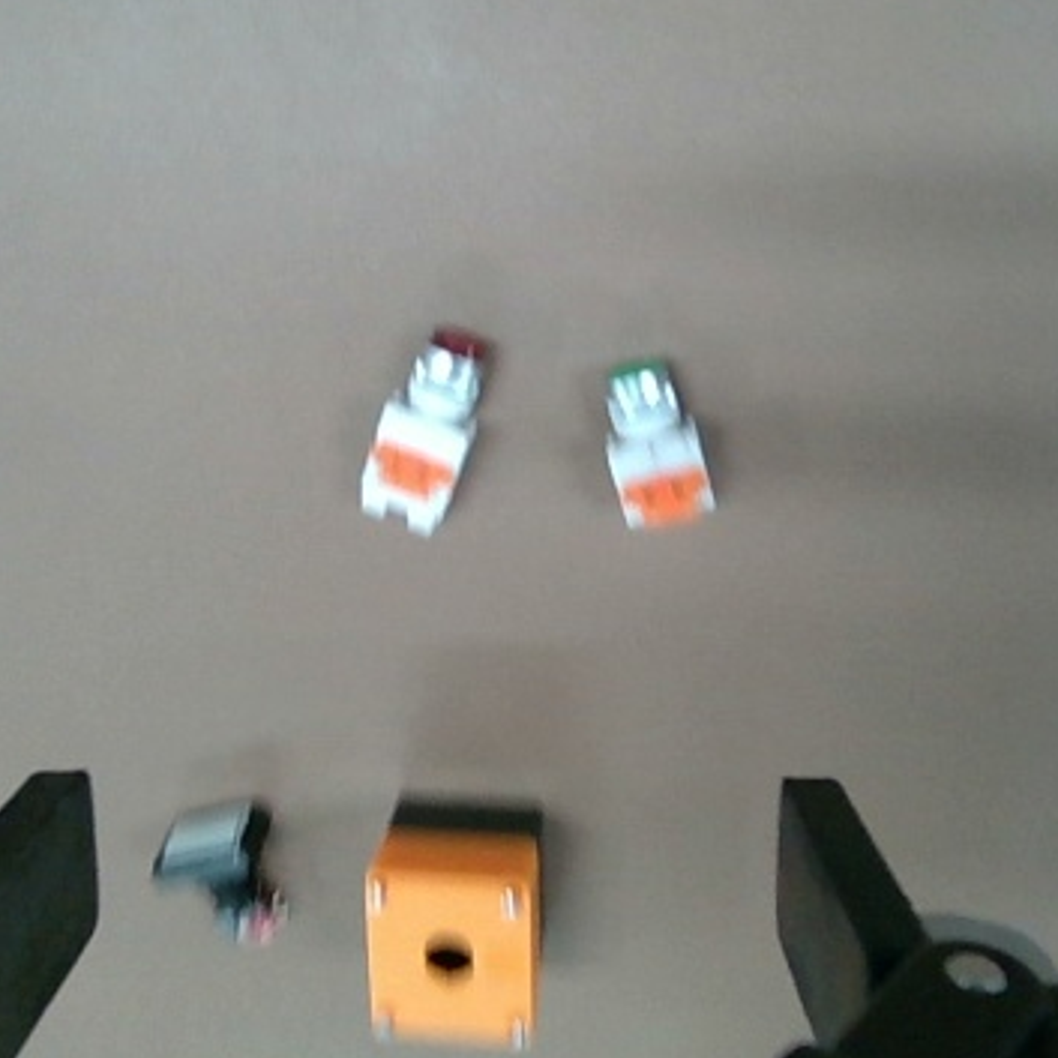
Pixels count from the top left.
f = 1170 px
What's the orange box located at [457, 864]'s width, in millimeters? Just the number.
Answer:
74
